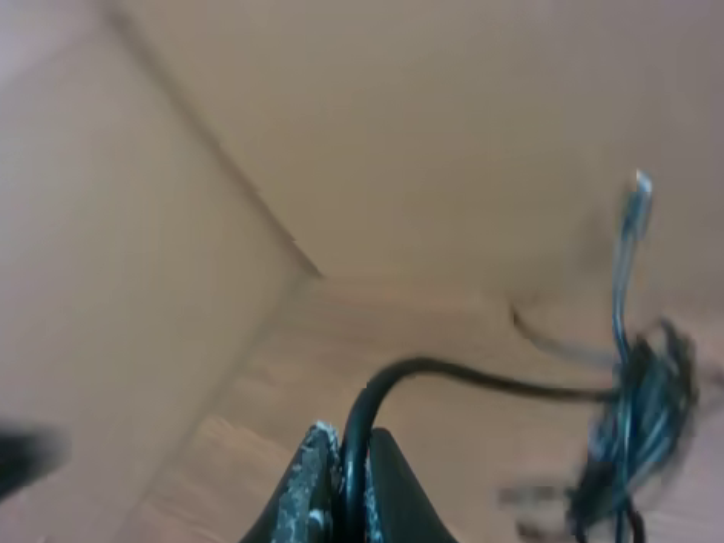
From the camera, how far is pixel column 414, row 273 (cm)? Somewhere near 94.6 centimetres.
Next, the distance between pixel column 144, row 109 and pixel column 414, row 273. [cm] Around 60.6 centimetres.
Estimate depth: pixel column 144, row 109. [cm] 95.2 centimetres or so.
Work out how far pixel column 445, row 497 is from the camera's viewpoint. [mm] 641 millimetres from the camera.
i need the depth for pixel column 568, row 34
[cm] Estimated at 47.5 centimetres.
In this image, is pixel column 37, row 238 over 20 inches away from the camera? yes
